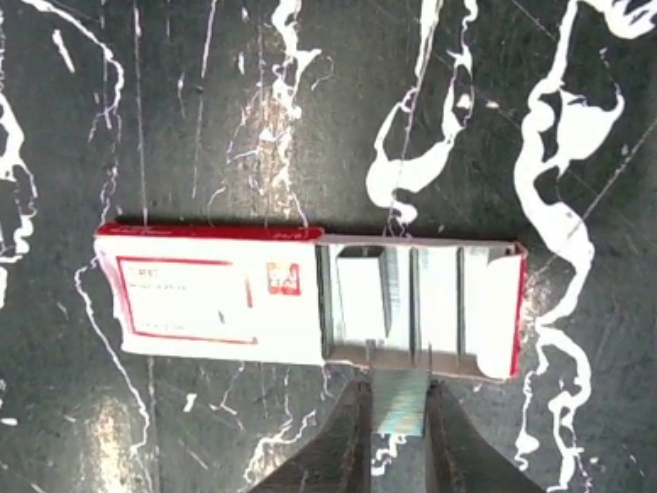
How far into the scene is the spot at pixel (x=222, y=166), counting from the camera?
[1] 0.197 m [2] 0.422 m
1
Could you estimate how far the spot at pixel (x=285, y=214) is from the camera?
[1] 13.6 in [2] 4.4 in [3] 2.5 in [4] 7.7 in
4
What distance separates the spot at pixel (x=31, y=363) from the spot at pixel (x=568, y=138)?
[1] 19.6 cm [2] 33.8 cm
1
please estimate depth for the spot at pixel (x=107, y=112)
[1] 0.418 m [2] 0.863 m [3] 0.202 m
3
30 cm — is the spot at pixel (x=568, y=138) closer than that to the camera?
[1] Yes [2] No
1
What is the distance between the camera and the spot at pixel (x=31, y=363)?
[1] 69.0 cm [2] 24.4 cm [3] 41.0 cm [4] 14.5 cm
2
